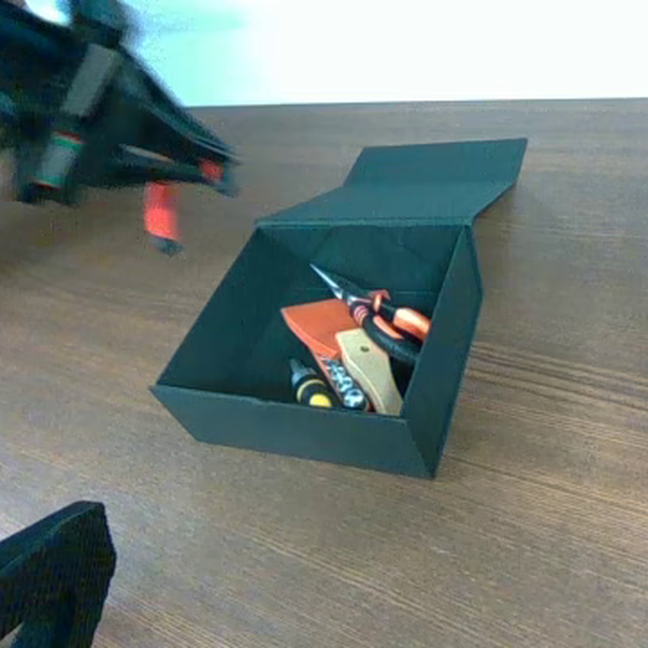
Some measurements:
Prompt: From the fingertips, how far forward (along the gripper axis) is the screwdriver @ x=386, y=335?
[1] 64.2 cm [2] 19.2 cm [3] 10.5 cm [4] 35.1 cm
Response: [4] 35.1 cm

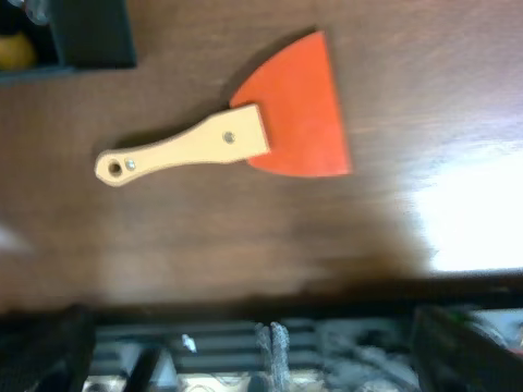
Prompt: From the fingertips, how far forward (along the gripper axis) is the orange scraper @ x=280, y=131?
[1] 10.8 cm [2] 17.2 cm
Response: [2] 17.2 cm

